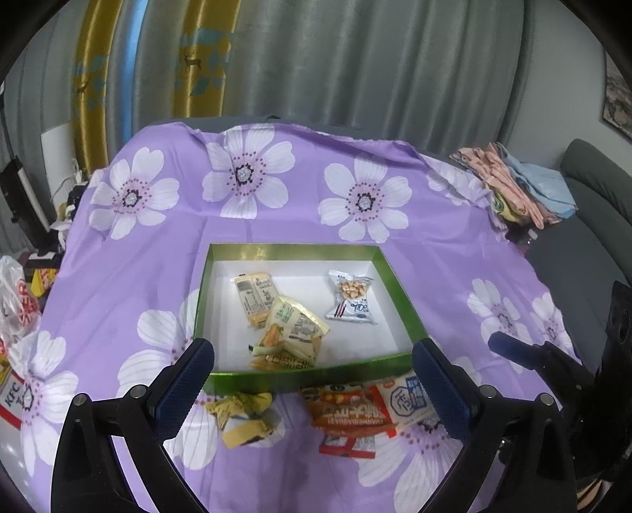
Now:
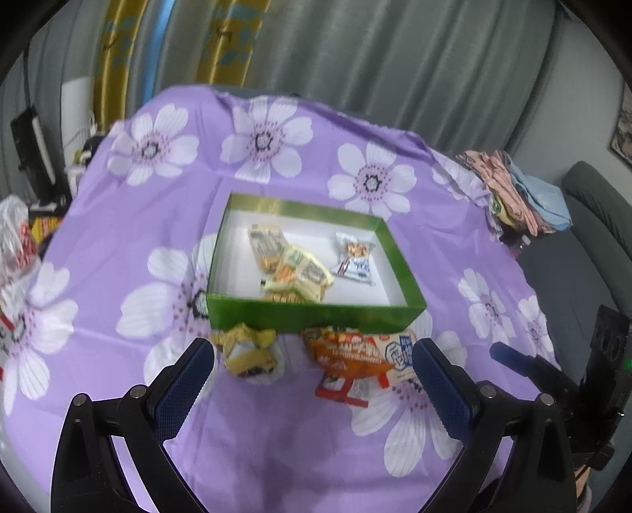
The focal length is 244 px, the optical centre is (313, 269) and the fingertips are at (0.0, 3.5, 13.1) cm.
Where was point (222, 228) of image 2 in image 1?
[203, 285]
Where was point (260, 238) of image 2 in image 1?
[248, 289]
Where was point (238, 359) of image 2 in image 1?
[233, 432]
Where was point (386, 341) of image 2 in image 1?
[391, 388]
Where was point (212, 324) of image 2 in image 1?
[207, 391]
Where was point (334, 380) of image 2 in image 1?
[336, 438]
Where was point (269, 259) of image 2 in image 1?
[257, 315]
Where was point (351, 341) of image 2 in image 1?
[350, 401]
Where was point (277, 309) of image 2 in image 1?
[269, 376]
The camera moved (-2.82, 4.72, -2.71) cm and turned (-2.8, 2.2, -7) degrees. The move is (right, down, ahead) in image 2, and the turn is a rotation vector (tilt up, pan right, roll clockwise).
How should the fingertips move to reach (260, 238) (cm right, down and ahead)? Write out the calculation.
Match in image 1: (248, 289)
Lens distortion: small
With the camera's turn undone = (248, 289) rotated by (2.8, -2.2, 7) degrees = (237, 269)
Shift in y = 269 - 238 = 31 px
Pixels from centre = 269 - 269 = 0 px
Depth = (focal length · move down - pixels from centre · move ahead) / shift = (244 · 4.72 - 0 · (-2.71)) / 31 = (1151.68 - 0) / 31 = 1151.68 / 31 = 37.2 cm
Right of the camera ≈ -8.2 cm
Down from the camera ≈ -4.8 cm
Offset = (right, down, depth) - fingertips = (-8.2, -4.8, 37.2) - (0.0, 3.5, 13.1) = (-8.2, -8.3, 24.1) cm
Between the fingers? no
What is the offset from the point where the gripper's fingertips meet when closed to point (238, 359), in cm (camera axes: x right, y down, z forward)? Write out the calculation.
Match in image 1: (233, 432)
Lens distortion: too large to triangulate
Estimated depth ≈ 20.8 cm
Right of the camera ≈ -7.0 cm
Down from the camera ≈ 8.4 cm
Offset = (right, down, depth) - fingertips = (-7.0, 8.4, 20.8) - (0.0, 3.5, 13.1) = (-7.0, 4.9, 7.7) cm
Between the fingers? no
